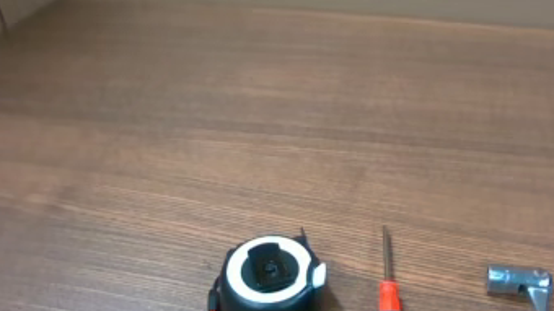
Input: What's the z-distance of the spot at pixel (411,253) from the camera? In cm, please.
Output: Close to 31.8 centimeters.
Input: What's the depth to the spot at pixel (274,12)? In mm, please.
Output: About 633 millimeters.
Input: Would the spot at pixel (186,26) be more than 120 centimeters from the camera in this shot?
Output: No
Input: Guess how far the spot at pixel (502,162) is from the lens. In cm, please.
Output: 38.0 centimeters or so.
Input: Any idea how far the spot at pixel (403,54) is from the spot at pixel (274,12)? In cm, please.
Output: Looks like 18.2 centimeters.
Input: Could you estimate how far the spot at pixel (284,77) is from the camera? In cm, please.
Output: Looks like 50.7 centimeters.
